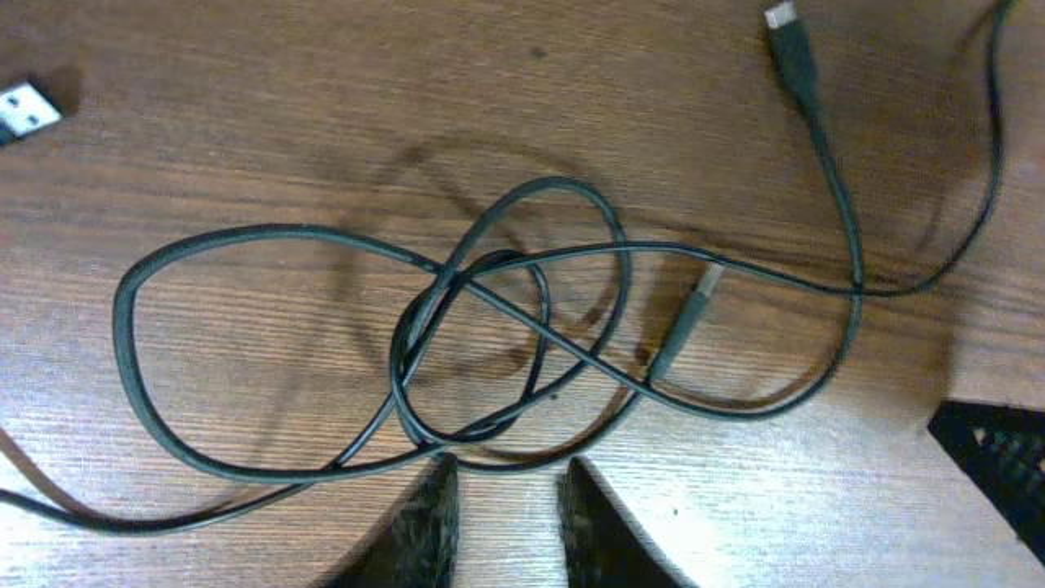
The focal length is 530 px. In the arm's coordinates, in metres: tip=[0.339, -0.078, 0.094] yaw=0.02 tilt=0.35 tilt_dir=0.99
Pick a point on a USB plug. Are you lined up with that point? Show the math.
USB plug: at (30, 113)
Spot straight below the gripper: (464, 341)
Gap right in the picture ≈ -0.125 m
Gap up in the picture ≈ 0.075 m
Picture right, in the arm's axes = (cos(yaw), sin(yaw)) = (cos(0.02), sin(0.02)) = (1.000, 0.020)
Picture up, in the arm's axes = (-sin(yaw), cos(yaw)) = (-0.020, 1.000)
Move = gap right × picture right + gap up × picture up = -0.125 × (1.000, 0.020) + 0.075 × (-0.020, 1.000) = (-0.127, 0.072) m
Target = tip + move = (0.339, -0.078) + (-0.127, 0.072) = (0.212, -0.006) m
Distance to move = √((-0.127)² + 0.072²) = 0.146 m
Lined up (within 0.02 m)? 0.146 ≥ 0.02, so no
